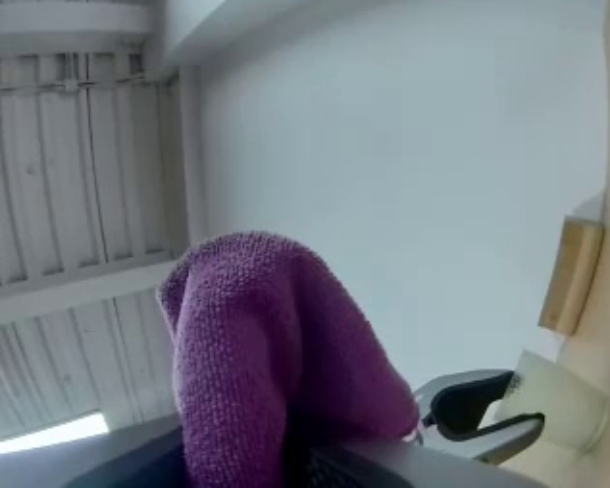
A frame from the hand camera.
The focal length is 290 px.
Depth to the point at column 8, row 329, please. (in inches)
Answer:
around 46.7 inches
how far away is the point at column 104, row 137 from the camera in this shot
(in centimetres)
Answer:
around 148.2 centimetres
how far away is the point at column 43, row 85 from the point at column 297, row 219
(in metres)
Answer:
around 1.646 metres
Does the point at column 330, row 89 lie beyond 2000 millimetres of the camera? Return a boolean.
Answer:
false
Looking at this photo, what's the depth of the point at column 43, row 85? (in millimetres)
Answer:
around 1154 millimetres
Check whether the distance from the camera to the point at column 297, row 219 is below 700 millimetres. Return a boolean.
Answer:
false
